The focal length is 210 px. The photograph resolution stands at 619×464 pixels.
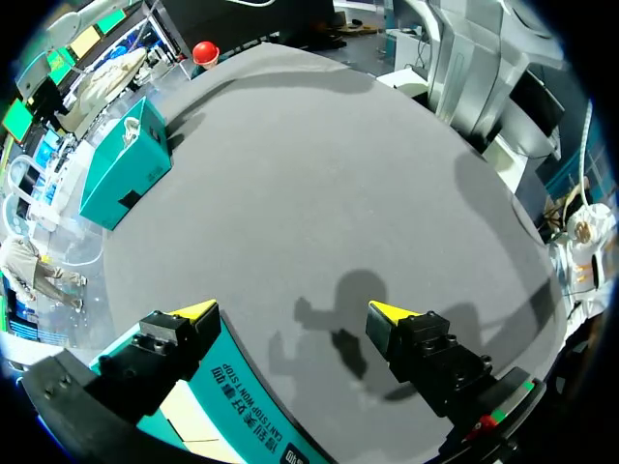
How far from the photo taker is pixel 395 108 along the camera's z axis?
1.255ft

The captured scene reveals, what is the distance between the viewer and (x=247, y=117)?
451 mm

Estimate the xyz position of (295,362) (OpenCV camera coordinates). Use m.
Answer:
(-0.011, 0.189, 0.253)

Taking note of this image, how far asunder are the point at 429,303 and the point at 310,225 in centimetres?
22.1

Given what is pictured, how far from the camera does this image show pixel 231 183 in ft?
1.245

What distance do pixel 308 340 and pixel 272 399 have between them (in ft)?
0.390

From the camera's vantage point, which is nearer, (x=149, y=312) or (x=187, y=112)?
(x=149, y=312)

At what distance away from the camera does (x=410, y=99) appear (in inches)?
15.34

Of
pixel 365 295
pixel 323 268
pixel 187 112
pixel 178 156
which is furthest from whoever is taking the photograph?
pixel 187 112

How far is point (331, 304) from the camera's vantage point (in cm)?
27.4

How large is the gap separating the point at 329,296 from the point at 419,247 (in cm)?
15.6

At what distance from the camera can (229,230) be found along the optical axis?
344 mm

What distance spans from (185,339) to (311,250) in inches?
9.86

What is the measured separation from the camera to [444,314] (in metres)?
0.235

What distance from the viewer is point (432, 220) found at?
11.26 inches

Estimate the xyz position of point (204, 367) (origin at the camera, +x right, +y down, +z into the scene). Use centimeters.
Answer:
(-11.3, 15.7, 17.7)

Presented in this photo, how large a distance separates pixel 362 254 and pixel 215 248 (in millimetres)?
245

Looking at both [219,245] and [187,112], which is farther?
[187,112]

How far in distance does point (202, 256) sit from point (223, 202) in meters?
0.109

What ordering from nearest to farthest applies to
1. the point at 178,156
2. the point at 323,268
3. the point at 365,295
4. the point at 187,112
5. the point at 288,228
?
the point at 365,295 → the point at 323,268 → the point at 288,228 → the point at 178,156 → the point at 187,112

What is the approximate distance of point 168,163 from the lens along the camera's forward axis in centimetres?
43.6

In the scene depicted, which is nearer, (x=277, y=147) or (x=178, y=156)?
(x=277, y=147)

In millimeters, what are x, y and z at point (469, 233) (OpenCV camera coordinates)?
(285, 4, 265)
